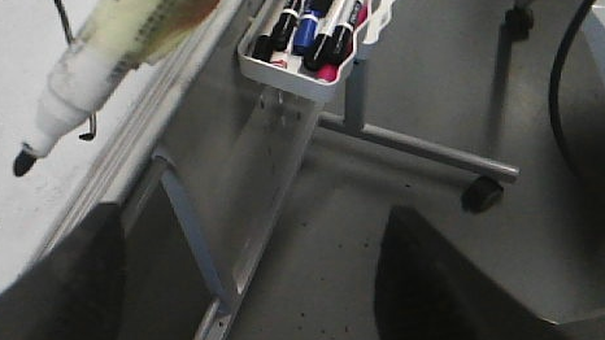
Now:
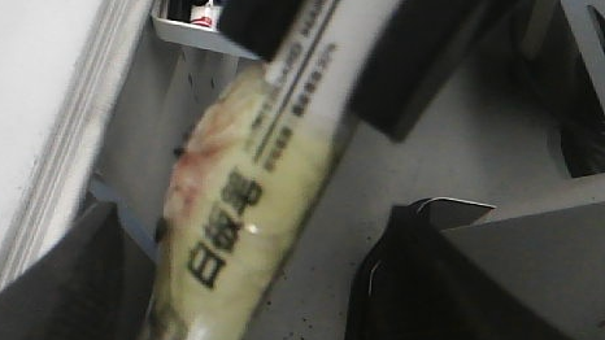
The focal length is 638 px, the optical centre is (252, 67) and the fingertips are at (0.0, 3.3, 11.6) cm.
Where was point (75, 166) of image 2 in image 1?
[158, 115]
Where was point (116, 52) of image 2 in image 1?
[201, 44]
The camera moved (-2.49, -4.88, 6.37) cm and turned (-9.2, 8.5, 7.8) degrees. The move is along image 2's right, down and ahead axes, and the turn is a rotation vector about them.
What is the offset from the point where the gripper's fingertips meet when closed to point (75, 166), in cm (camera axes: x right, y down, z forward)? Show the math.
Same point in image 1: (158, 115)
Lens distortion: small
With the camera's turn undone = (158, 115) rotated by (9.2, -8.5, -7.8) degrees = (59, 32)
Shift in y = 32 − 166 = -134 px
Pixels from centre = 32 − 67 = -35 px
Depth = (focal length × move down − pixels from centre × move ahead) / shift = (638 × (-4.88) − (-35) × 6.37) / (-134) = (-3113.44 − (-222.95)) / (-134) = -2890.49 / (-134) = 21.6 cm
Right of the camera = (x − centre x) × depth / focal length = (75 − 252) × 21.6 / 638 = -6.0 cm
Down from the camera = (y − centre y) × depth / focal length = (166 − 67) × 21.6 / 638 = 3.4 cm
From the fingertips = (right, down, depth) − fingertips = (-6.0, 3.4, 21.6) − (0.0, 3.3, 11.6) = (-6.0, 0.1, 10.0) cm
If I closed now, would that point be between the fingertips? no
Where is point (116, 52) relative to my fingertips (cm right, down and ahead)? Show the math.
Same point in image 1: (201, 44)
Lens distortion: small
With the camera's turn undone = (201, 44) rotated by (9.2, -8.5, -7.8) degrees = (92, -48)
Shift in y = -48 − 52 = -100 px
Pixels from centre = -48 − 67 = -115 px
Depth = (focal length × move down − pixels from centre × move ahead) / shift = (638 × (-4.88) − (-115) × 6.37) / (-100) = (-3113.44 − (-732.55)) / (-100) = -2380.89 / (-100) = 23.8 cm
Right of the camera = (x − centre x) × depth / focal length = (116 − 252) × 23.8 / 638 = -5.1 cm
Down from the camera = (y − centre y) × depth / focal length = (52 − 67) × 23.8 / 638 = -0.6 cm
From the fingertips = (right, down, depth) − fingertips = (-5.1, -0.6, 23.8) − (0.0, 3.3, 11.6) = (-5.1, -3.9, 12.2) cm
If I closed now, would that point be between the fingertips? no
